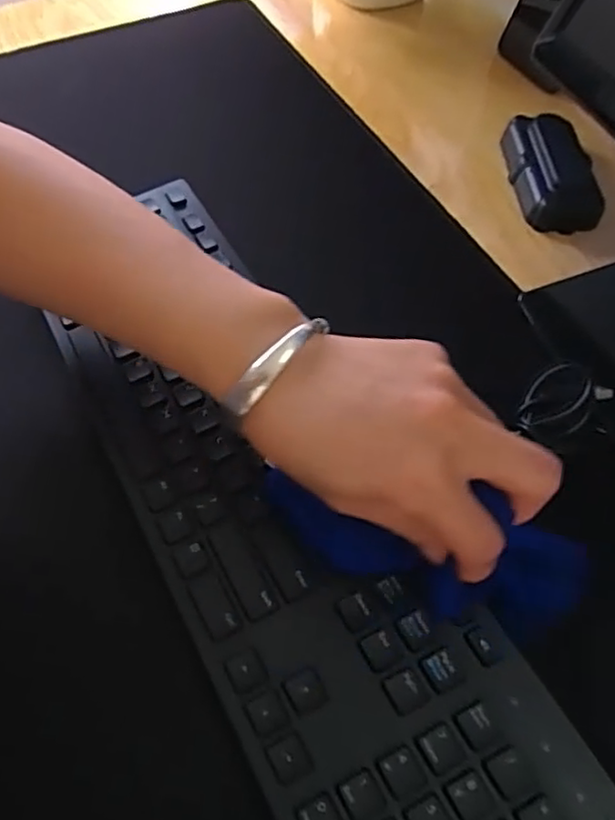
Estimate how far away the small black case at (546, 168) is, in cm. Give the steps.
Endpoints: (530, 116), (571, 236)
True size ≈ 9.3 cm
Apparent size = √((571 - 530)² + (236 - 116)²) = 127 px
Focal length ≈ 640 px
Depth = focal length × true size / apparent size = 640 × 9.3 / 127 = 46.9 cm
